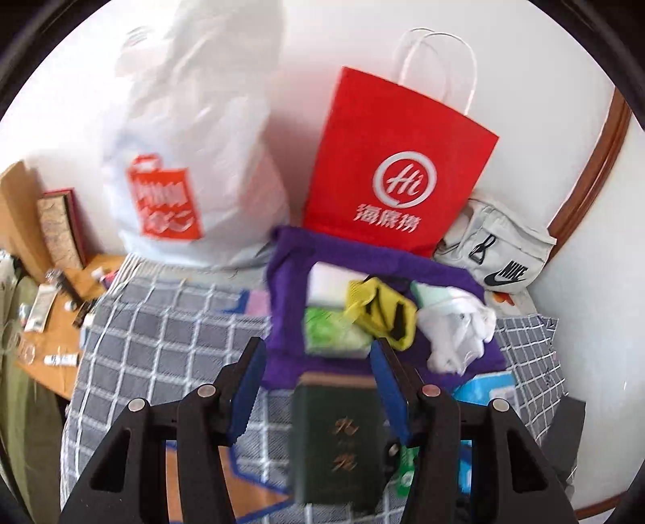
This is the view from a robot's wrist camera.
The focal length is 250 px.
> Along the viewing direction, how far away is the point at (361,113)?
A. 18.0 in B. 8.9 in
B.
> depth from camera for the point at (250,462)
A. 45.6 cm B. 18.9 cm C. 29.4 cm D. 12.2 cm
B.
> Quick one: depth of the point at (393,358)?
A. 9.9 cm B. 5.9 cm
A.
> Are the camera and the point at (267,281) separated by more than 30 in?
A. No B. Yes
A.
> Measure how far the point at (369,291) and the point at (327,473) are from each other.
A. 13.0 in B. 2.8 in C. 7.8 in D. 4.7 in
C.
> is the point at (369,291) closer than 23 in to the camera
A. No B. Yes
B.
